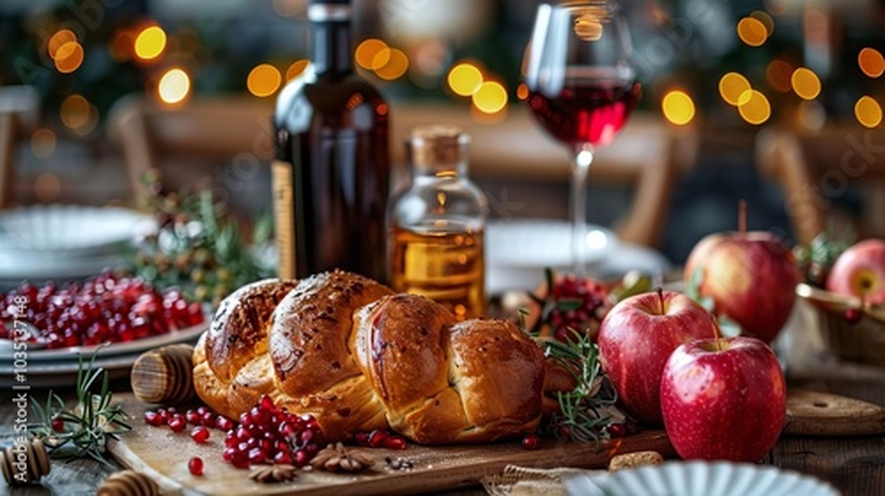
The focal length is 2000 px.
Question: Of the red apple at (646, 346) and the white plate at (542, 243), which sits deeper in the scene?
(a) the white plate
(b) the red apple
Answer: a

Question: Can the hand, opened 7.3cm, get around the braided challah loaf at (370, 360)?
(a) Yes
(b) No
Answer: b

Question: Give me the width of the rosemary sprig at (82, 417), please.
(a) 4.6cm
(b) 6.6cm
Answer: b

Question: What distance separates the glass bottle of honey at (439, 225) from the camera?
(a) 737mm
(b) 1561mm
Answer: b

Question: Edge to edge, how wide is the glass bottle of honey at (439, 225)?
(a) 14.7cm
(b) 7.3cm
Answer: b

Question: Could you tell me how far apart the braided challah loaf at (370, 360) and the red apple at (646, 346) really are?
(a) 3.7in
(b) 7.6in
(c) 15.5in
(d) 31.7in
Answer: b

